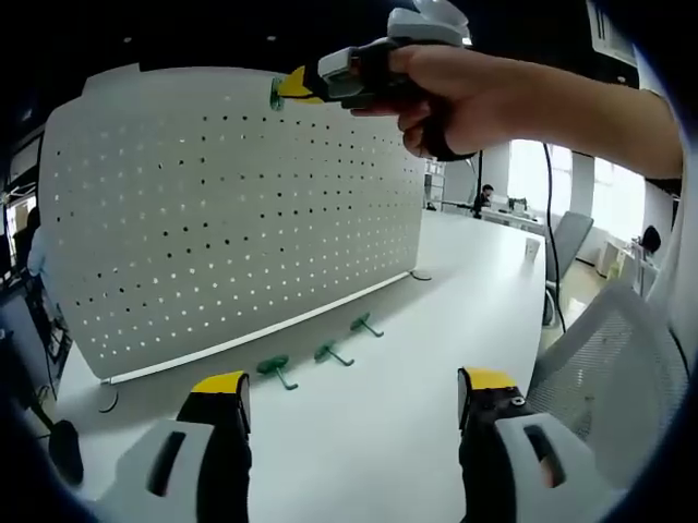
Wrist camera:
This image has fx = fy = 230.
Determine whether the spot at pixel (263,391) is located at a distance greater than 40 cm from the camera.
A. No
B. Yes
A
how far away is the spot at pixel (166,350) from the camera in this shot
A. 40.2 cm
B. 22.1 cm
B
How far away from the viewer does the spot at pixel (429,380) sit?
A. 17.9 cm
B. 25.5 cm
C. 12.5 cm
B
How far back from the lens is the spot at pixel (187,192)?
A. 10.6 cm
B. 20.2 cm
B
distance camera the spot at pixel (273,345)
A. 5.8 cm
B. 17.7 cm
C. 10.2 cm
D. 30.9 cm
D
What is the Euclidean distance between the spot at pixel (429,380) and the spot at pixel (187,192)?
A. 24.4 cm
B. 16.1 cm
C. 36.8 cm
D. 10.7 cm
C
